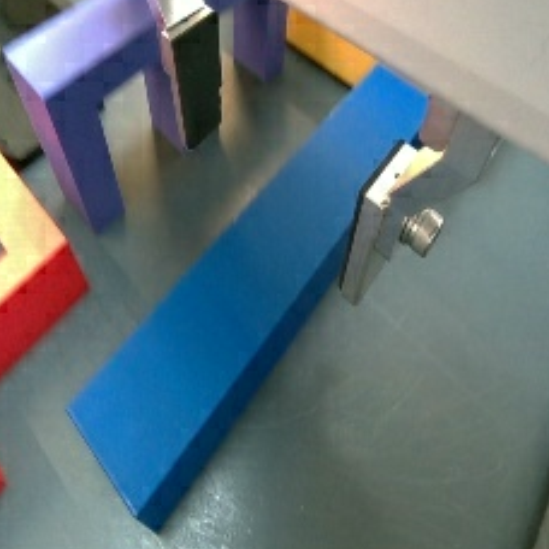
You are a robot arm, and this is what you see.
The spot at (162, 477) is 3.6 cm above the tabletop.
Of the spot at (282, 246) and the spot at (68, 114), the spot at (282, 246) is lower.
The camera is 16.1 cm above the tabletop.
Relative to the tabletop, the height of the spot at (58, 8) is 4.7 cm.
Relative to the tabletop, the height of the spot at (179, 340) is 3.6 cm.
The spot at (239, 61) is 0.0 cm above the tabletop.
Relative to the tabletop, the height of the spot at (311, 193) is 3.6 cm.
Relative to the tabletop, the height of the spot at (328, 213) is 3.6 cm.
